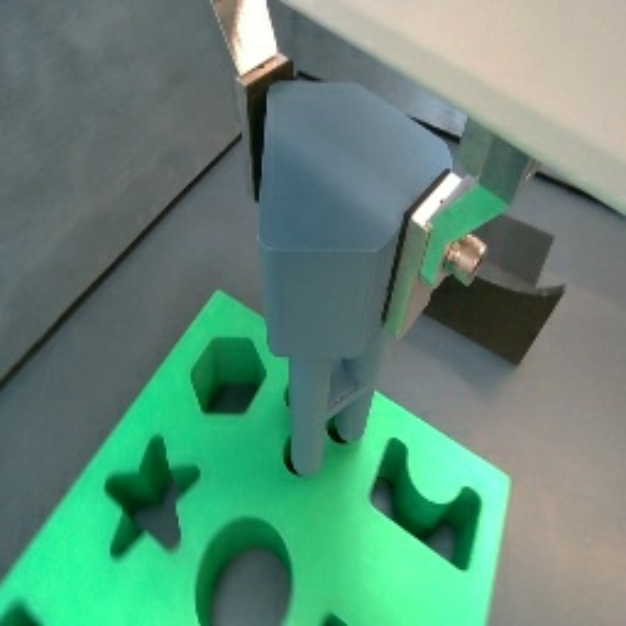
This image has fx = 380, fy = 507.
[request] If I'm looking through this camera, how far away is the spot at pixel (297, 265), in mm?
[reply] 114 mm
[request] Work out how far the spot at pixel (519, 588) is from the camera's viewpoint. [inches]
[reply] 9.8 in
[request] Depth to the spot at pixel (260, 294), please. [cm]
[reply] 36.6 cm
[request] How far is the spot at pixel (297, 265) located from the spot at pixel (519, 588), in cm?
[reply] 24.4 cm
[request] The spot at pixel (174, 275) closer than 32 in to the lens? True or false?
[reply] true
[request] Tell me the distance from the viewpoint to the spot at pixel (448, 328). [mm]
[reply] 351 mm
